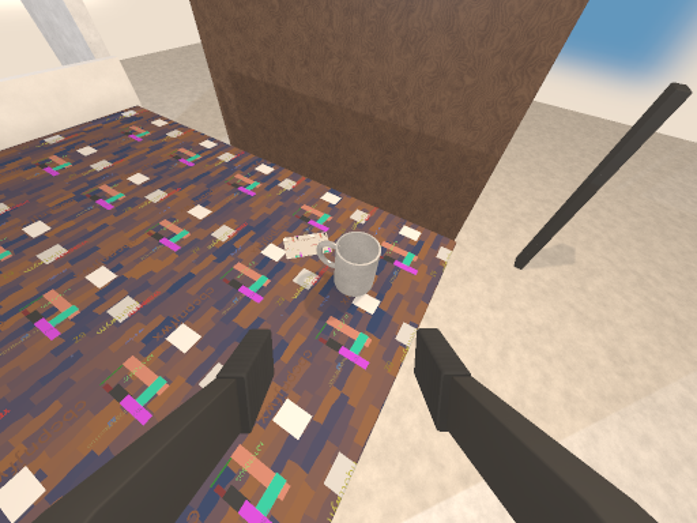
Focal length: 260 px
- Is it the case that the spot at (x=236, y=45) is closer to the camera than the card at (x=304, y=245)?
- no
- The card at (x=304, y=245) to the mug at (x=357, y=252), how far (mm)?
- about 113 mm
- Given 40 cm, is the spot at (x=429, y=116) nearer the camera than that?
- no
